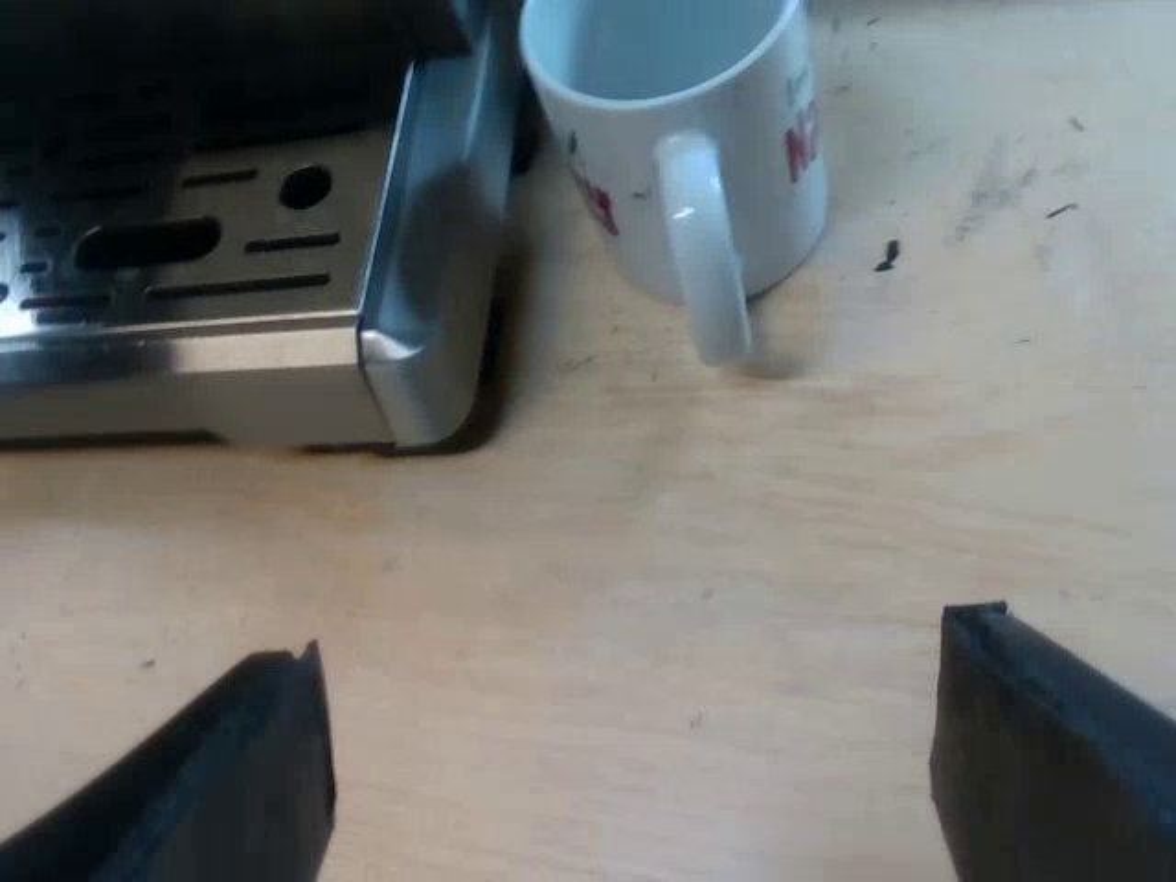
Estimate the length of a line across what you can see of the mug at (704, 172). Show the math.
True span ≈ 7.8 cm
Opposite edges: (579, 187), (822, 159)
Span in the image = sqrt((822 - 579)^2 + (187 - 159)^2) = 245 px
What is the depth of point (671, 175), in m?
0.306
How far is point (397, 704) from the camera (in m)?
0.342
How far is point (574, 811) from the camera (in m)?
0.314
